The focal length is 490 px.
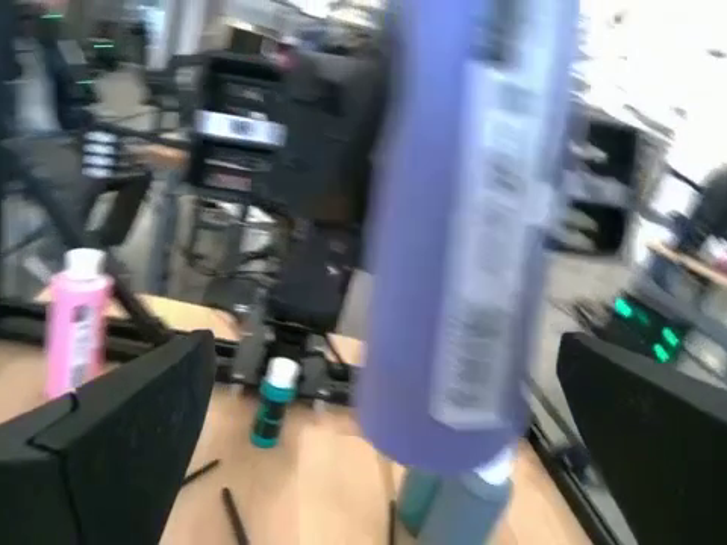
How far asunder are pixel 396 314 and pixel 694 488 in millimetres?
66

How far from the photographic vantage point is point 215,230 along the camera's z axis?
10.355 ft

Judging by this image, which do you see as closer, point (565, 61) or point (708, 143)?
point (565, 61)

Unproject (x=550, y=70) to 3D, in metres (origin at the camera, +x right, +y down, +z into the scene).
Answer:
(0.037, -0.040, 0.099)

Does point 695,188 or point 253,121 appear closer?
point 253,121

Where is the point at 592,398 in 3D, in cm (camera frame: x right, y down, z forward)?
(4.4, 2.4, 9.6)

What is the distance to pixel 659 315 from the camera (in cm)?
324.6

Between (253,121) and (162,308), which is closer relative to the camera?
(253,121)

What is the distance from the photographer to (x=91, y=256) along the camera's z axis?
475mm

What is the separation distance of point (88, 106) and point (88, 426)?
2.098 m

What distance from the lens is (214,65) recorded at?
0.191m

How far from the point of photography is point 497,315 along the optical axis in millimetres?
113

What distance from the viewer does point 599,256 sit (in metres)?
0.207

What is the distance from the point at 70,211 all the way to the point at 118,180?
1.562 m

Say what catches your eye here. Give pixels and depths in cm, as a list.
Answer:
- lilac bottle (471,227): 10.9 cm

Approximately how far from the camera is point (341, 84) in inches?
6.48

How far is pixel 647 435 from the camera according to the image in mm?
82

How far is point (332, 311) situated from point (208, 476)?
8.66 inches
